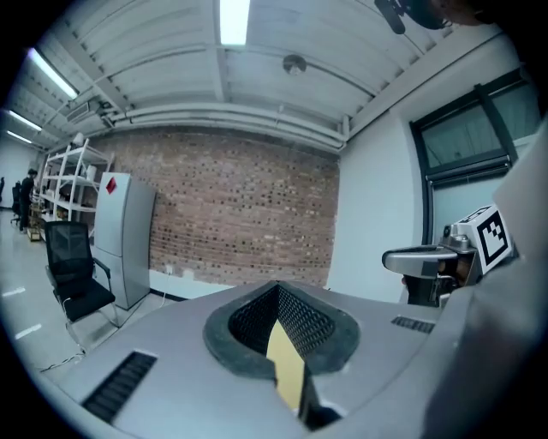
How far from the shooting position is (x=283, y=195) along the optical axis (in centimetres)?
168.8

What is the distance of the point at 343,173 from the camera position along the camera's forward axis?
1.767 meters

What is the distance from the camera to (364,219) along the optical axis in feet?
4.347

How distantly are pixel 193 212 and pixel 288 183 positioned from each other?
4.276 ft

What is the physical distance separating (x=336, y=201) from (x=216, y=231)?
175.1 centimetres

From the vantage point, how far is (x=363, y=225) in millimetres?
1325

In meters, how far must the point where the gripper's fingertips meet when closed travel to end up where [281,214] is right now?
1.570

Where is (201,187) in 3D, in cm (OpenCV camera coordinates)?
(-92.8, -38.5, 148.3)

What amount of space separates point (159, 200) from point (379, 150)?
2.768 m

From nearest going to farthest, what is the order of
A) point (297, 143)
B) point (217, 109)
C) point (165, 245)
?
point (217, 109)
point (165, 245)
point (297, 143)

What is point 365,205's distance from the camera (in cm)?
133.1

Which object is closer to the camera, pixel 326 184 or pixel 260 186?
pixel 260 186

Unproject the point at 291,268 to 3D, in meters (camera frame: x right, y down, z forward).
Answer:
(0.225, 0.698, 1.683)

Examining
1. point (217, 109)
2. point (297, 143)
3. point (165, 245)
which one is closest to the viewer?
point (217, 109)

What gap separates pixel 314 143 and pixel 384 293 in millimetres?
1980

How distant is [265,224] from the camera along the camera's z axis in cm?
163.2

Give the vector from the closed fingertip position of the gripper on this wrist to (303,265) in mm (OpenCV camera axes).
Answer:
(390, 613, 1608)

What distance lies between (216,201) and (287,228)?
970 millimetres

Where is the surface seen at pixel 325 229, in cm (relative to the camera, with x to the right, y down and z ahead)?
(73.7, 16.9, 179.6)

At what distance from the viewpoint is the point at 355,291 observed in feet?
4.062

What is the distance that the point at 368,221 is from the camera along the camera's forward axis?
125.4cm

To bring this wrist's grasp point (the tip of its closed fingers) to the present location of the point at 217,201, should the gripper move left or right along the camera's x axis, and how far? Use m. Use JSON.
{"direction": "left", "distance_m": 0.729}

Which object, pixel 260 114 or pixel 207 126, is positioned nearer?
pixel 260 114

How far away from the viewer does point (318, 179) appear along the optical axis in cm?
179.4

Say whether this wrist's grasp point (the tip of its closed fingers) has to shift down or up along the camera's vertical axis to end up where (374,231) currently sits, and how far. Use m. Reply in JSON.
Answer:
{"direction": "down", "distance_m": 0.087}

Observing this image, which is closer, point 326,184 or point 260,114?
point 260,114

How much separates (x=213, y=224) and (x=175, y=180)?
2.616 ft
